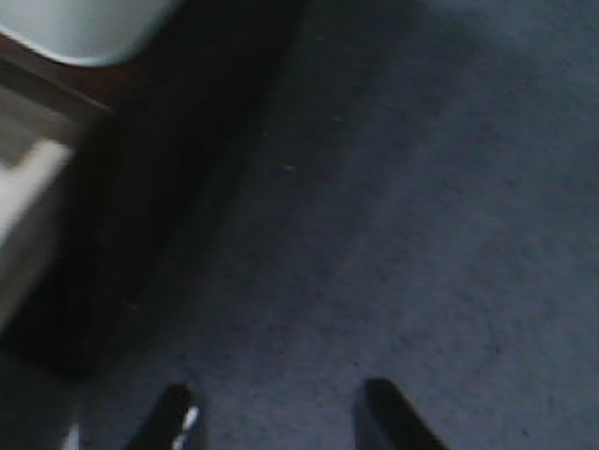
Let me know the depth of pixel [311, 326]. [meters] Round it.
It's roughly 0.42 m from the lens.

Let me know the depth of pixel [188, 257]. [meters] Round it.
It's roughly 0.42 m from the lens.

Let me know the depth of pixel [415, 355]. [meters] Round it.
It's roughly 0.43 m from the lens.

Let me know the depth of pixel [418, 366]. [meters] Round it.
It's roughly 0.43 m from the lens.

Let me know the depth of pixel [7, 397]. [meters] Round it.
It's roughly 0.37 m from the lens.

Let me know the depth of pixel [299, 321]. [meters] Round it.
It's roughly 0.42 m from the lens.

